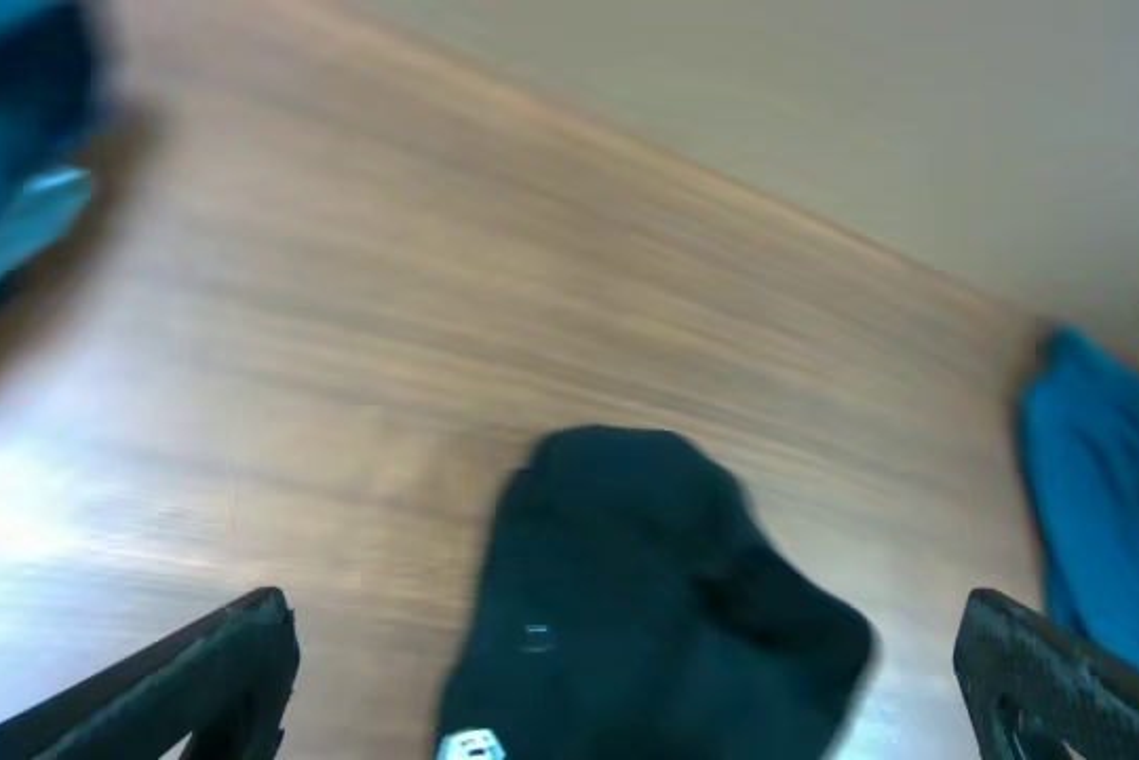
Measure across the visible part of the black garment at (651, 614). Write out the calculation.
Physical size ≈ 19.5 cm
Edge pixels: (485, 565), (857, 675)
Size in the image = sqrt((857 - 485)^2 + (675 - 565)^2) = 388 px
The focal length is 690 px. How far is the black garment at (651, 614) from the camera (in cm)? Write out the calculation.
Distance from the camera = focal length * physical size / size in the image = 690 * 19.5 / 388 = 34.7 cm
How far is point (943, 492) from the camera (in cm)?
54.4
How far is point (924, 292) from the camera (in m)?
0.65
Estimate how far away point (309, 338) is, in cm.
37.0
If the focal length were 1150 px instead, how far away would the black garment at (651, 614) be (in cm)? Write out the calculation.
Distance from the camera = focal length * physical size / size in the image = 1150 * 19.5 / 388 = 57.8 cm
